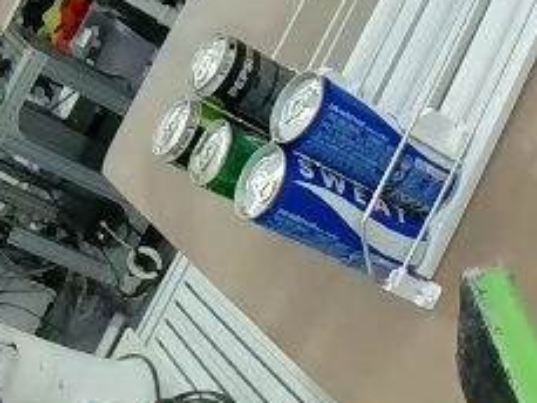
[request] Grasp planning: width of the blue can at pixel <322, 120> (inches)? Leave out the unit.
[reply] 1.8
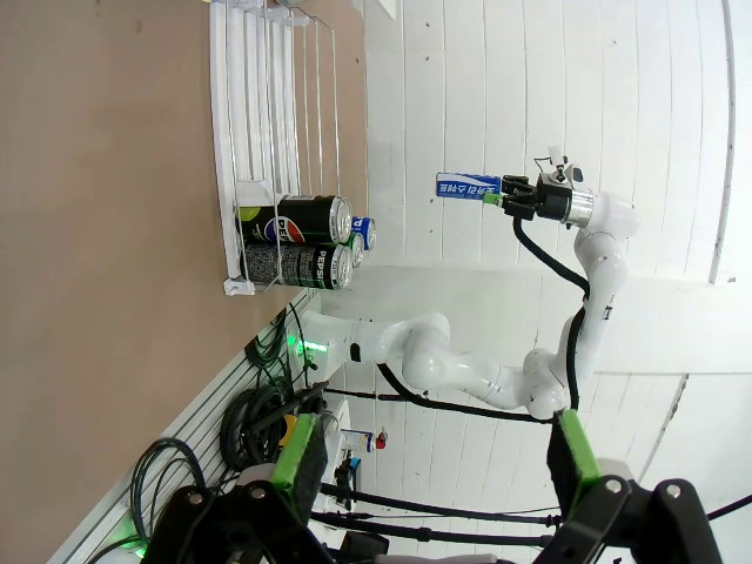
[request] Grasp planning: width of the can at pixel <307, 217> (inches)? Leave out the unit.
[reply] 2.1
